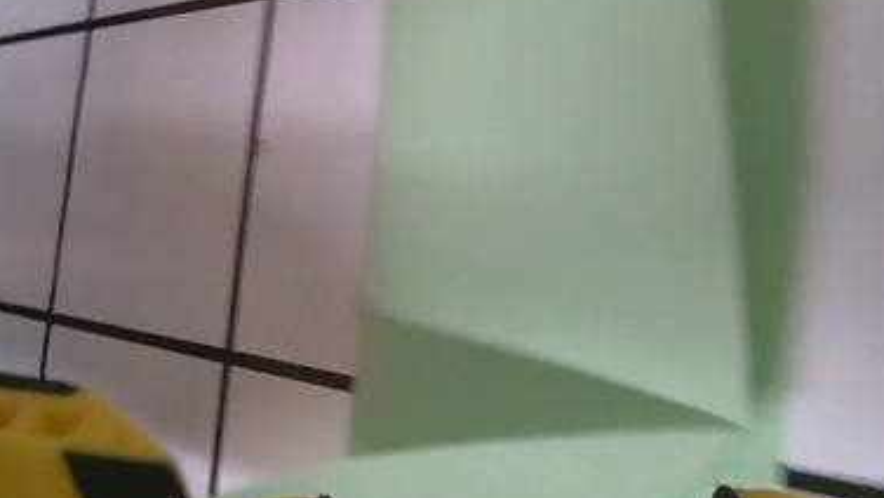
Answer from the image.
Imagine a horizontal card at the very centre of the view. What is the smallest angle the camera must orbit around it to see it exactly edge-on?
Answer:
About 48°
